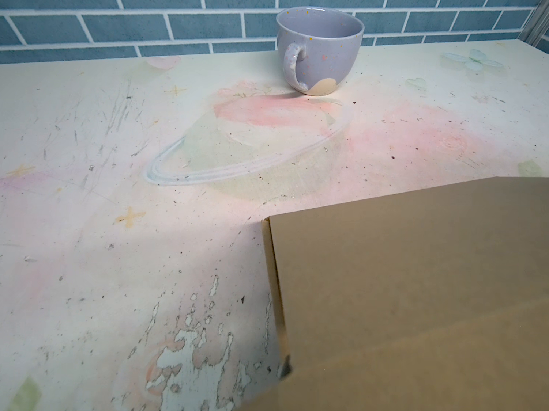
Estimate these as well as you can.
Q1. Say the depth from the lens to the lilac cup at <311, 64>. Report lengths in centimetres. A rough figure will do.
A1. 32 cm.

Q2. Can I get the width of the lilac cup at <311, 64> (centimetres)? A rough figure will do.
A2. 11 cm.

